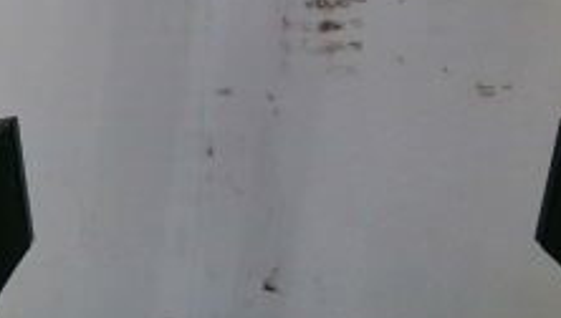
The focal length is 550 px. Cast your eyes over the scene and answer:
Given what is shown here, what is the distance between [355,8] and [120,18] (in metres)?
0.119

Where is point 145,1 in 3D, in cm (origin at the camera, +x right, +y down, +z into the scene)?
(-6.9, -8.0, 27.1)

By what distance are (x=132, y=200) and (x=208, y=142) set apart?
5.1 cm

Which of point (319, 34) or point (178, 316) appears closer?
point (319, 34)

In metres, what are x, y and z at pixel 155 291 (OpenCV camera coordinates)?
(-0.067, 0.070, 0.291)

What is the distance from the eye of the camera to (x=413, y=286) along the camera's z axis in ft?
0.929

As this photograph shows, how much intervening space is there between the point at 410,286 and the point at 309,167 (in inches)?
3.05

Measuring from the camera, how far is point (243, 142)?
0.911ft

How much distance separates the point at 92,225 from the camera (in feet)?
0.946

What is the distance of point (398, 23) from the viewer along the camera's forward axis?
266 mm

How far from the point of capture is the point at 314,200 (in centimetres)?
28.0

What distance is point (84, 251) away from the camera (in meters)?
0.291

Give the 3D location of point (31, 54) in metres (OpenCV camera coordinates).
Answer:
(-0.132, -0.055, 0.278)

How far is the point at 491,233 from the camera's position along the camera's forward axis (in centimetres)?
27.7

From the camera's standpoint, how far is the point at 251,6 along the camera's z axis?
0.268 meters

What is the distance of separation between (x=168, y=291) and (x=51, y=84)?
0.126 meters

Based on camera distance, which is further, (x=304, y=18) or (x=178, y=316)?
(x=178, y=316)

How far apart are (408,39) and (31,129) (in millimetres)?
200

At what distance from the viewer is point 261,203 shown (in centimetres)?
28.1

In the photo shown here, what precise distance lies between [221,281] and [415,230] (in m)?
0.102
